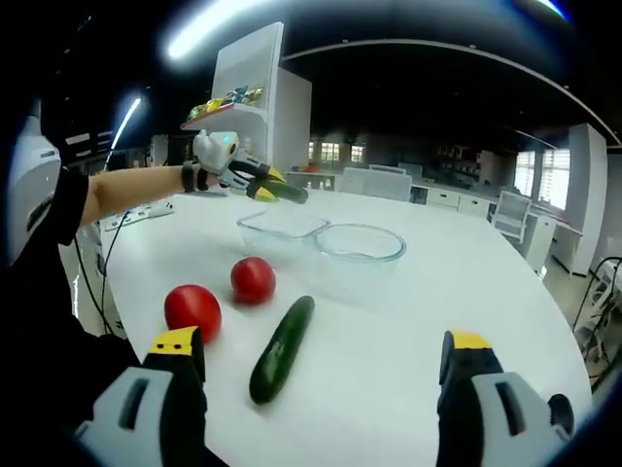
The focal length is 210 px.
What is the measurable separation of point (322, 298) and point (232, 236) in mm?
336

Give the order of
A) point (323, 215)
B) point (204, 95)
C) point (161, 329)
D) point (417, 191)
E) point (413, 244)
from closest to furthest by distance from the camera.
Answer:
point (161, 329) < point (413, 244) < point (323, 215) < point (417, 191) < point (204, 95)

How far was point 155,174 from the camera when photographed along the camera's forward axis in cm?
30.7

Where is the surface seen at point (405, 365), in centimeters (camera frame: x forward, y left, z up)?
(18.2, -9.5, -14.7)

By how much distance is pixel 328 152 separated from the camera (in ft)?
12.799

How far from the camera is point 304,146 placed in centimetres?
357.5

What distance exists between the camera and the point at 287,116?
295.8 cm

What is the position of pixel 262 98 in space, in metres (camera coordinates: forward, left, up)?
(1.124, 0.389, 0.914)

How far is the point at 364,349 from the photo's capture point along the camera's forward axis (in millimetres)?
209

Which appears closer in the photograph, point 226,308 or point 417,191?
point 226,308

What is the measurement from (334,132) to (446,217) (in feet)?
11.473

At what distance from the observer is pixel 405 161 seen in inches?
135.06

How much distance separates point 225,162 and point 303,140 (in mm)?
3536

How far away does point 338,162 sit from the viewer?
3.905 meters

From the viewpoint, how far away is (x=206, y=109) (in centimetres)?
105.1

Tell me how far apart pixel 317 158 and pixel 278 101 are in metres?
1.550

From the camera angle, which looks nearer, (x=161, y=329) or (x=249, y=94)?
(x=161, y=329)

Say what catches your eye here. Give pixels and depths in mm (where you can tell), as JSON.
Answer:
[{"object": "rectangular glass container", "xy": [283, 226]}, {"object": "white table", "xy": [418, 320], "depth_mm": 251}, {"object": "round glass bowl", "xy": [359, 242]}]
